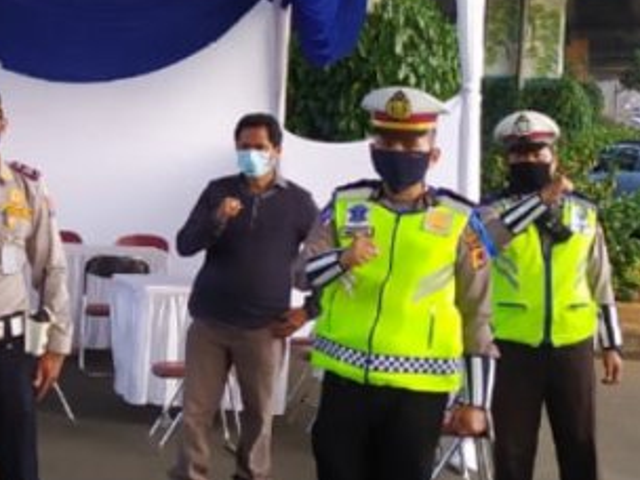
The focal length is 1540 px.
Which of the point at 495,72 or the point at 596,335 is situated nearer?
the point at 596,335

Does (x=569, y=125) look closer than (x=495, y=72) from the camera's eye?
Yes

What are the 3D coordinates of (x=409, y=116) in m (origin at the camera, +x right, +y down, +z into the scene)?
(0.29, -0.40, 4.97)

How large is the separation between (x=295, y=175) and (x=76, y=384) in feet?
7.04

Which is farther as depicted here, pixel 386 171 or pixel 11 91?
pixel 11 91

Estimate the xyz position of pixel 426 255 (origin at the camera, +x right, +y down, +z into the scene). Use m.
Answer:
(0.34, 0.05, 4.97)

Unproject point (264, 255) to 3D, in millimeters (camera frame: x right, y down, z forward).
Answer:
(-258, 72, 7090)

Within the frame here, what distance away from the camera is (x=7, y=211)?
5.35 m

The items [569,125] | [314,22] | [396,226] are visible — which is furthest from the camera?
[569,125]

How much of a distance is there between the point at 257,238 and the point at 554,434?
64.1 inches

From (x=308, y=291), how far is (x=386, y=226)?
35 cm

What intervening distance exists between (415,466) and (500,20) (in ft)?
100

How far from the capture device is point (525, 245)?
6266 millimetres

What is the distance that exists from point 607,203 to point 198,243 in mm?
7734

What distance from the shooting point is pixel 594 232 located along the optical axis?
6.39m

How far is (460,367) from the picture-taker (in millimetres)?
5071

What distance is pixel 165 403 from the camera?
877 centimetres

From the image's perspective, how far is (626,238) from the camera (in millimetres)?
13553

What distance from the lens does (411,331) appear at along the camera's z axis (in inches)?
195

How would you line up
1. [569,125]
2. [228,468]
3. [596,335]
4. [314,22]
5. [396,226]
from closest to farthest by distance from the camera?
[396,226]
[596,335]
[228,468]
[314,22]
[569,125]

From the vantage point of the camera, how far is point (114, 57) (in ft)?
38.1

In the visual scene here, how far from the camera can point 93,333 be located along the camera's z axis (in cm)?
1109

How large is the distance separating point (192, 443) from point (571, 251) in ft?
6.62
